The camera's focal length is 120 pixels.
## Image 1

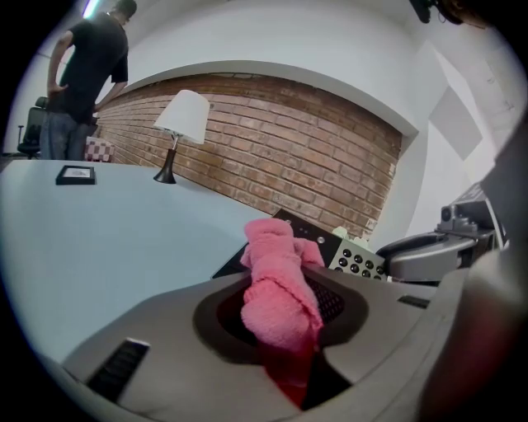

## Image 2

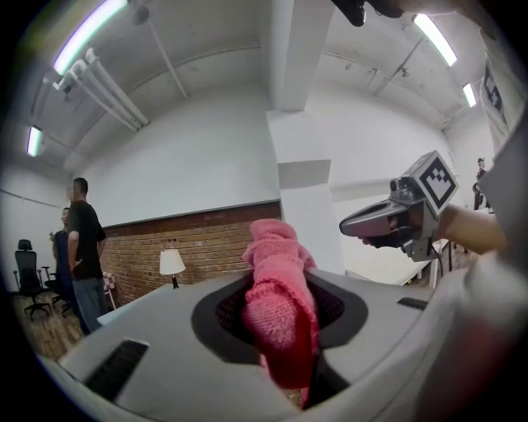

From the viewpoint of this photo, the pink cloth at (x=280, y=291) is 2.8 inches away.
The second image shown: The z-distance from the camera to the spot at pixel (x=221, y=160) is 39.3 inches.
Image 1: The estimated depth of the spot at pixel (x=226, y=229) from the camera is 11.2 inches.
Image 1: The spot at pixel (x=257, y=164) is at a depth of 21.7 inches.
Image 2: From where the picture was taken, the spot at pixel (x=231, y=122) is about 41.9 inches away.
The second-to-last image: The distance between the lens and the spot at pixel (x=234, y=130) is 21.5 inches.
